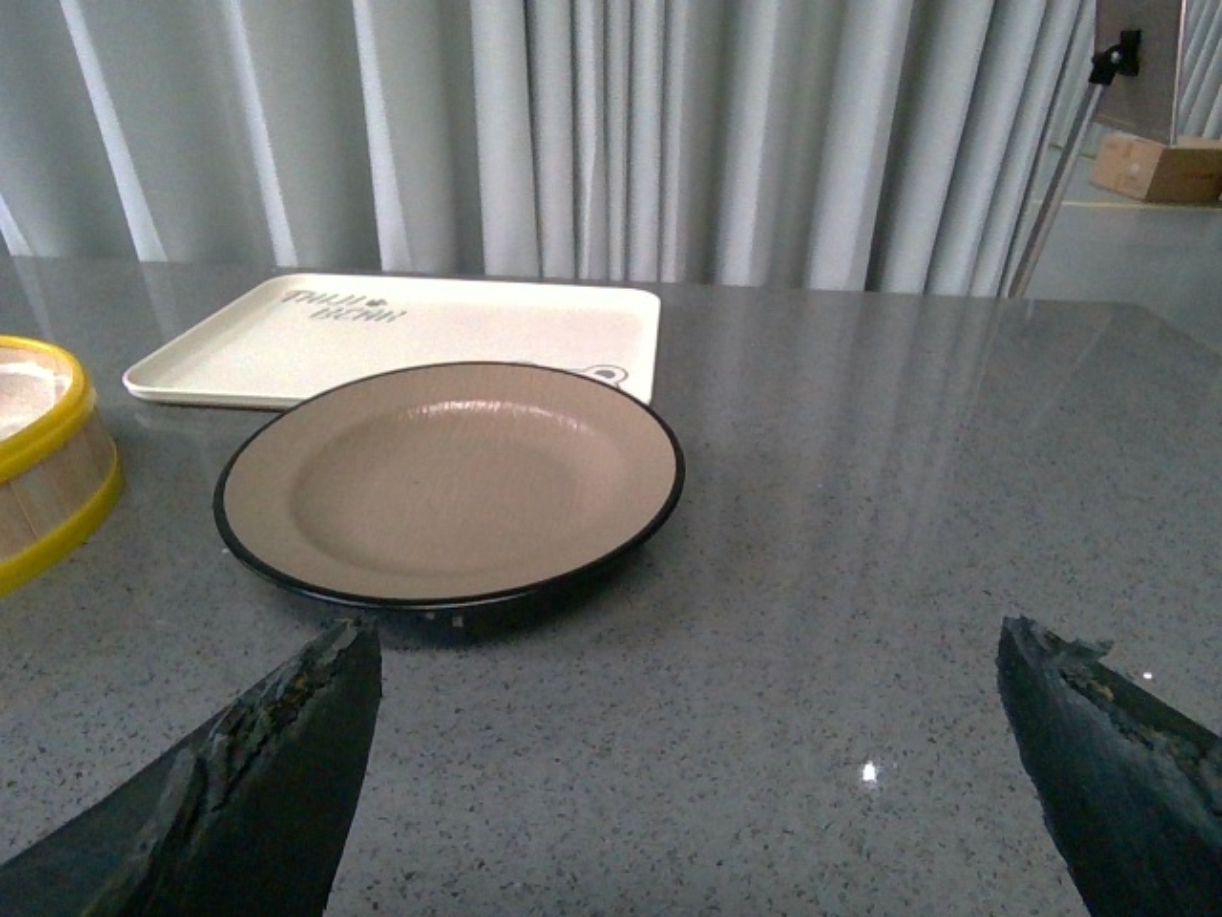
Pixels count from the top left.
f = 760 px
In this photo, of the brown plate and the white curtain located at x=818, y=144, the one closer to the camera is the brown plate.
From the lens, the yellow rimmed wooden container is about 37cm away.
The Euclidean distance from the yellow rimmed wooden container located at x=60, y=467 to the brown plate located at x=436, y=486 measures 18cm.
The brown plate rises 5cm from the table.
